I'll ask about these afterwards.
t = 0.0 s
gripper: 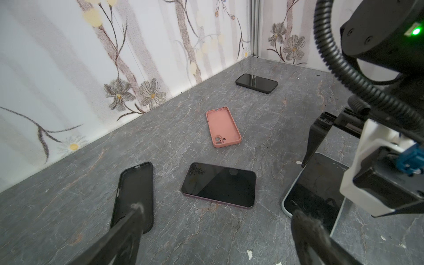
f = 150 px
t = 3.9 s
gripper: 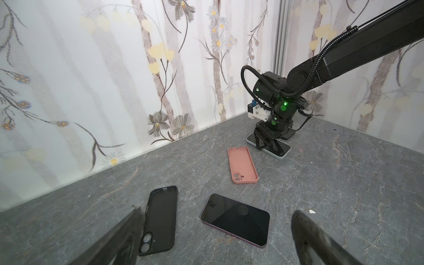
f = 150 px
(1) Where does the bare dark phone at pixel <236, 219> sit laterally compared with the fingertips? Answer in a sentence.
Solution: My estimate is 4.6 centimetres right.
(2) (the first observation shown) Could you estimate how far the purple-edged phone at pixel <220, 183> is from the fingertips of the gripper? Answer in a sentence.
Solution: That's about 20.8 centimetres.
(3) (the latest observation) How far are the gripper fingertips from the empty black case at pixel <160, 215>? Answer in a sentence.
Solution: I estimate 32.7 centimetres.
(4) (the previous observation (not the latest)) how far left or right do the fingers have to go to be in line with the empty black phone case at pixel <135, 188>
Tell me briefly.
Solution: Roughly 17.5 centimetres left.
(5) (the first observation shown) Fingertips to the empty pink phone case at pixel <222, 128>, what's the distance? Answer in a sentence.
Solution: I'd put it at 32.9 centimetres.
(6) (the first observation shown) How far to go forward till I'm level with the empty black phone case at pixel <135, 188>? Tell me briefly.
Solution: Looks like 17.7 centimetres.
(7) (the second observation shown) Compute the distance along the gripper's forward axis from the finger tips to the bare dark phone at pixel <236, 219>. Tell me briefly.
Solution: 15.1 centimetres or so.
